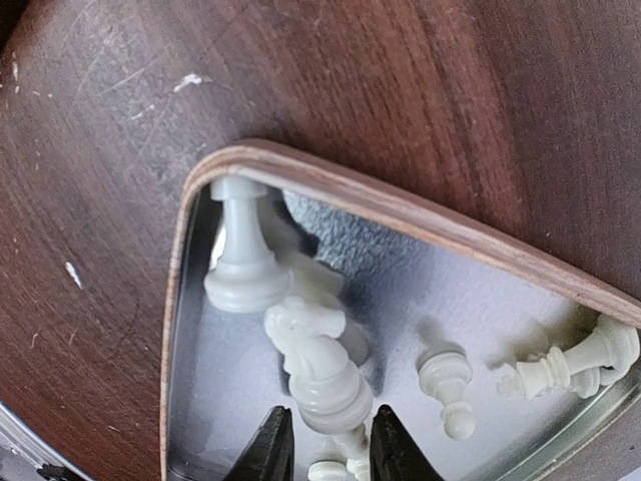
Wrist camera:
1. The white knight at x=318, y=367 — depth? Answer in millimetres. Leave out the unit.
76
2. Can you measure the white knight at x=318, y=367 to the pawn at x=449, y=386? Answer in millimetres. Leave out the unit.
38
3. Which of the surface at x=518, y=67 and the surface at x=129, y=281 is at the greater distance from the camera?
surface at x=129, y=281
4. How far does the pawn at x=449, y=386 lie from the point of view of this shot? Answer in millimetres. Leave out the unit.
84
